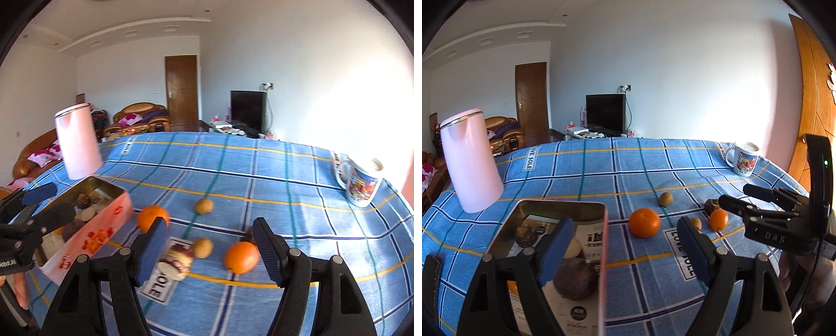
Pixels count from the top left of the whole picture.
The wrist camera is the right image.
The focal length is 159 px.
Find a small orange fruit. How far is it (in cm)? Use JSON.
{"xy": [719, 220], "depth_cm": 21.9}
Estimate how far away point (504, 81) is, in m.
2.456
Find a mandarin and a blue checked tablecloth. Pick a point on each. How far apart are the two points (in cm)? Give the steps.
Mandarin: at (644, 223), depth: about 21.2 cm
Blue checked tablecloth: at (629, 165), depth: about 40.3 cm
Gap in the image plane: about 9.4 cm
Depth gap = 40.3 - 21.2 = 19.1 cm
Total distance = sqrt(gap in the image plane^2 + depth gap^2) = sqrt(9.4^2 + 19.1^2) = 21.3 cm
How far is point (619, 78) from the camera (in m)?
1.606
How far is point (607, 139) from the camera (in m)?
0.444
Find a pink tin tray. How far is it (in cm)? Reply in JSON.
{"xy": [603, 258], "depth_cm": 14.5}
